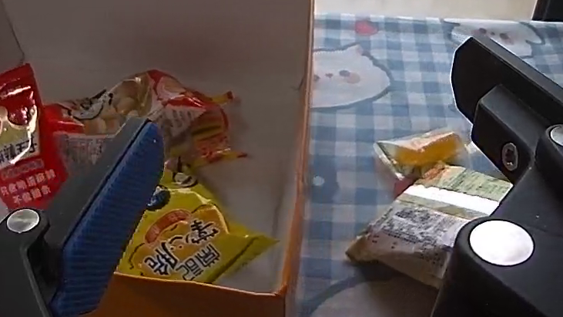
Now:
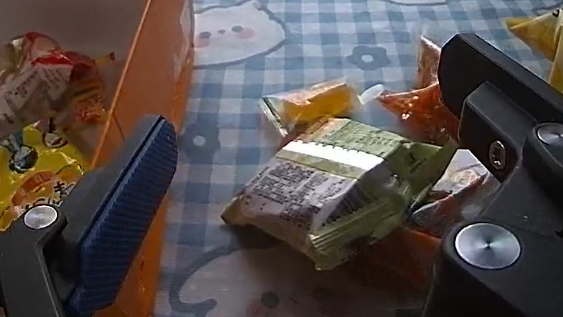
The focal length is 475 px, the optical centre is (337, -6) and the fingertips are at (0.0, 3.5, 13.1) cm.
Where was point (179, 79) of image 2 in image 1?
[304, 123]
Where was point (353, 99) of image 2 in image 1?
[460, 147]
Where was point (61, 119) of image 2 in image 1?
[183, 157]
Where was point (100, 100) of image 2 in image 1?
[225, 140]
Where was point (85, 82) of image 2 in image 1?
[206, 121]
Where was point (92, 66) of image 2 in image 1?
[214, 106]
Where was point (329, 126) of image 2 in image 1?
[446, 172]
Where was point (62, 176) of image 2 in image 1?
[198, 215]
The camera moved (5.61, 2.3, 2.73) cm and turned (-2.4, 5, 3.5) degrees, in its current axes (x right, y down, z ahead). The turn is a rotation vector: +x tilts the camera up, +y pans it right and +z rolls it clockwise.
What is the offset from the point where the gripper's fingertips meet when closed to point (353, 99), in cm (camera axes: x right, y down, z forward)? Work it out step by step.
In image 1: (460, 147)
Lens distortion: too large to triangulate
Depth: about 31.1 cm
Right of the camera = (x - centre x) * depth / focal length = (353 - 337) * 31.1 / 475 = 1.0 cm
Down from the camera = (y - centre y) * depth / focal length = (99 - (-6)) * 31.1 / 475 = 6.9 cm
Offset = (right, down, depth) - fingertips = (1.0, 6.9, 31.1) - (0.0, 3.5, 13.1) = (1.0, 3.4, 18.0) cm
Is that point where the fingertips would close? no
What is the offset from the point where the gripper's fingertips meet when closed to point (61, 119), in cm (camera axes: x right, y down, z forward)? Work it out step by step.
In image 1: (183, 157)
Lens distortion: too large to triangulate
Depth: about 25.4 cm
Right of the camera: about -17.3 cm
Down from the camera: about 7.8 cm
Offset = (right, down, depth) - fingertips = (-17.3, 7.8, 25.4) - (0.0, 3.5, 13.1) = (-17.3, 4.3, 12.3) cm
Is that point where the fingertips would close? no
